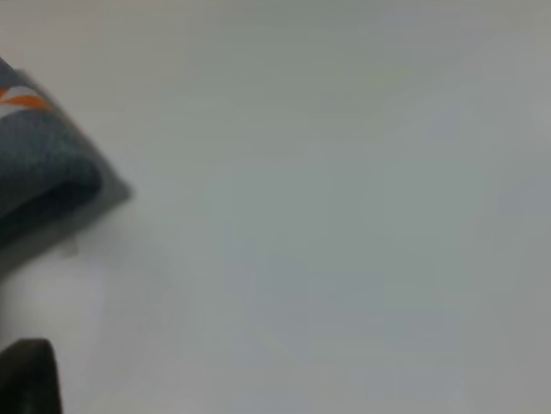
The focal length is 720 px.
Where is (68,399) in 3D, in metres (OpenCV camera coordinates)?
(-0.113, 0.105, 0.406)

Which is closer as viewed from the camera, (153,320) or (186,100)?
(153,320)

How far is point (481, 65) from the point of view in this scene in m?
0.550

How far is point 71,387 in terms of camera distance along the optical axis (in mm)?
410

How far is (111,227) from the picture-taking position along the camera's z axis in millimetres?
478

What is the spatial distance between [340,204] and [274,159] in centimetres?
6.2

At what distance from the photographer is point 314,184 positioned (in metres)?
0.488

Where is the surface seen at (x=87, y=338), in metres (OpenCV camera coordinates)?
(-0.109, 0.076, 0.429)

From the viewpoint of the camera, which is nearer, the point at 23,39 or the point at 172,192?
the point at 172,192

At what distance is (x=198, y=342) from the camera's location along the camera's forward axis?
421mm

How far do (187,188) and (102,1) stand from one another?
232mm

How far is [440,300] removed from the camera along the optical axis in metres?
0.425

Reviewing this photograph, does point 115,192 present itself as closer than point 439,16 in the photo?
Yes

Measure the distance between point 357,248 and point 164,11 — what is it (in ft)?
0.961

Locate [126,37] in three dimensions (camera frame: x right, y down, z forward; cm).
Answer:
(-12.2, -13.9, 60.1)

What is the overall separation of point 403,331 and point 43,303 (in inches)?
8.50

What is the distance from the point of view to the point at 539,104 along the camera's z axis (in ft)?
1.705

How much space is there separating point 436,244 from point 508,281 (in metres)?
0.049

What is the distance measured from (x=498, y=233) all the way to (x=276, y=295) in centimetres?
14.6

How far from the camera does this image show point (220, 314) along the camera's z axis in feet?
1.415

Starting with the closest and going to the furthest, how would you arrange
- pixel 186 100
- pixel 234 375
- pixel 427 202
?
pixel 234 375
pixel 427 202
pixel 186 100

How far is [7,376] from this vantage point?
0.352 feet

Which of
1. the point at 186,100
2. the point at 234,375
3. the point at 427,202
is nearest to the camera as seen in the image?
the point at 234,375
